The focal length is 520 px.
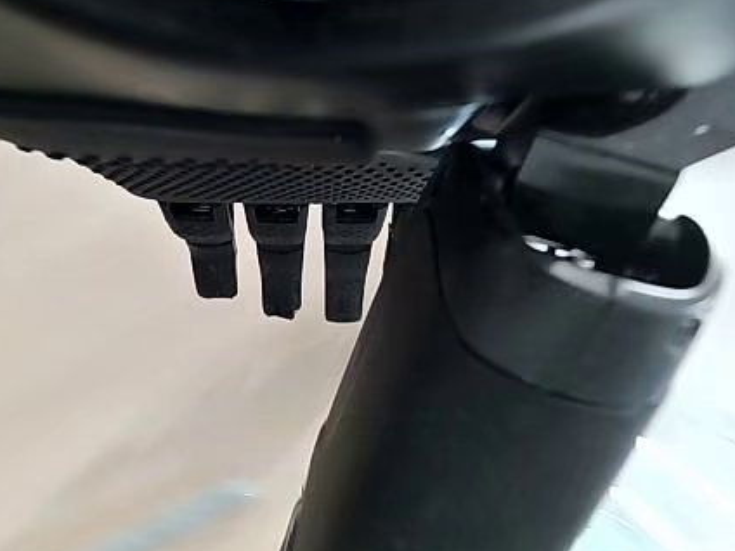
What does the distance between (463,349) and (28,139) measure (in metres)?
0.061

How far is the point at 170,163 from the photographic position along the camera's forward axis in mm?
74

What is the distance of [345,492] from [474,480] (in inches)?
0.85

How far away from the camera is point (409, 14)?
2.00 inches

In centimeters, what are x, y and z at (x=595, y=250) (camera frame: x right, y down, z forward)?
(2.6, -0.3, 6.3)

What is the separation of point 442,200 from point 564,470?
0.122ft

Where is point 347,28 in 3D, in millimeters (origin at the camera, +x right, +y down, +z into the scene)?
(-2, -24, 52)

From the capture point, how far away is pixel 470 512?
0.234 ft

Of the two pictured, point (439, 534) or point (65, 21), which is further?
point (439, 534)

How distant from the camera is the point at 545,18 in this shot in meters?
0.049

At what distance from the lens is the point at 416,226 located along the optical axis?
69 mm

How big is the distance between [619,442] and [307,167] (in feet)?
0.178

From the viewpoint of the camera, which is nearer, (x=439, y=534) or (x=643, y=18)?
(x=643, y=18)

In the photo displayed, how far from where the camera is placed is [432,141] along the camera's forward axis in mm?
67

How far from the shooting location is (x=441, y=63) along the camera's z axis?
53 millimetres

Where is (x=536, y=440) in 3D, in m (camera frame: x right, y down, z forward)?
(0.020, 0.020, 0.065)

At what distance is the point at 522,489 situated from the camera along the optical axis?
6.9cm

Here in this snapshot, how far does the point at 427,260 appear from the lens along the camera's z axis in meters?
0.066

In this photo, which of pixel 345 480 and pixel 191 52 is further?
pixel 345 480

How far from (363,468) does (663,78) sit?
0.060 metres

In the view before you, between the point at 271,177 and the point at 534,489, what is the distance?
0.187ft
